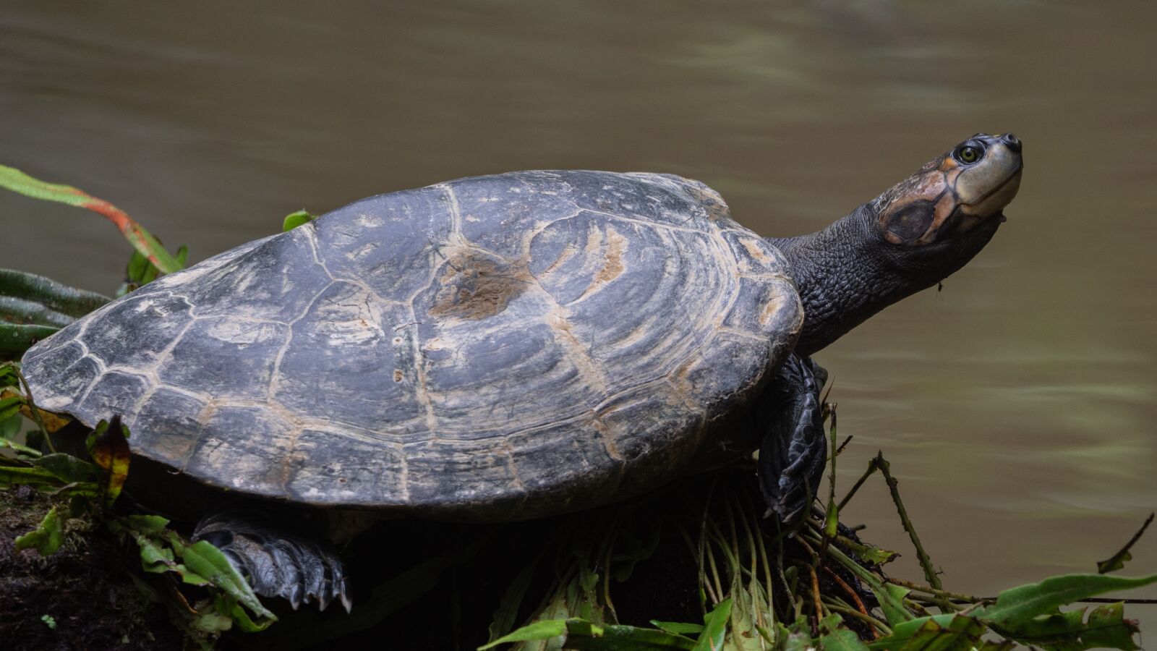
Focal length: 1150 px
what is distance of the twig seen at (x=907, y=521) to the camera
Around 55.5 centimeters

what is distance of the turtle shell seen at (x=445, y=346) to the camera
Around 48.9 centimeters

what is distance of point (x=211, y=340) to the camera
Around 48.9 centimeters

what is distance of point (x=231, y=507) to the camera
Around 47.9 centimeters

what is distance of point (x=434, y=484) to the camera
Around 46.2 centimeters

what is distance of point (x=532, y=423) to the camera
Around 47.7 centimeters

